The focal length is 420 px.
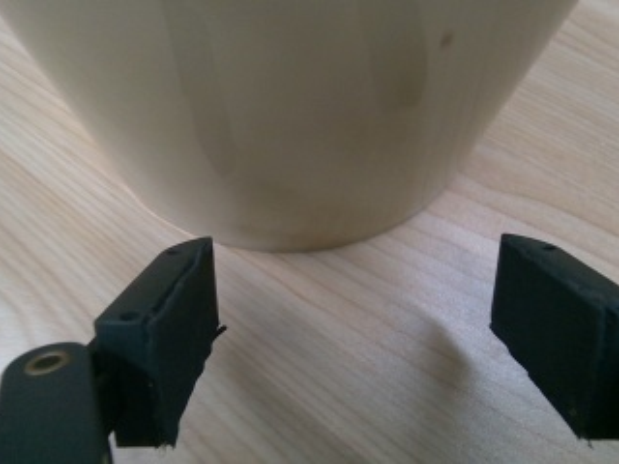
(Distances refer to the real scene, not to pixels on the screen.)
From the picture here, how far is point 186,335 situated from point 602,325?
0.07 meters

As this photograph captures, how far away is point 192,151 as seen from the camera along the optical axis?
0.285ft

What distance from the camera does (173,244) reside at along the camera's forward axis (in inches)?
5.01

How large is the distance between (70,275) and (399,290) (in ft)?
0.31

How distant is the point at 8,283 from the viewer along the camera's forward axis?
12.0 centimetres

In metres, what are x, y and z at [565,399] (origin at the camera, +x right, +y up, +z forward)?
(0.044, -0.029, 0.071)

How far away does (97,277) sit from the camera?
4.78 inches

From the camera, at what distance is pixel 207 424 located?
10.4 centimetres

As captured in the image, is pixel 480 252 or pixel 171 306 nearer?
pixel 171 306

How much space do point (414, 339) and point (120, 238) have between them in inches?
3.57

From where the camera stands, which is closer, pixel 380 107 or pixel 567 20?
pixel 380 107

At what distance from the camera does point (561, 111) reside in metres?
0.16

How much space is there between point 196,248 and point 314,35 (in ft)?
0.17

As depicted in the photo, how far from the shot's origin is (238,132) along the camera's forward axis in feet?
0.26

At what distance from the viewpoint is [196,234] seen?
0.420ft

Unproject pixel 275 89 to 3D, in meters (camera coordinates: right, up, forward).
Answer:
(-0.005, 0.023, 0.069)

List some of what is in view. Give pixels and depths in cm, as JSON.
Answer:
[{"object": "tapered wall", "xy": [289, 116], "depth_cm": 7.5}]
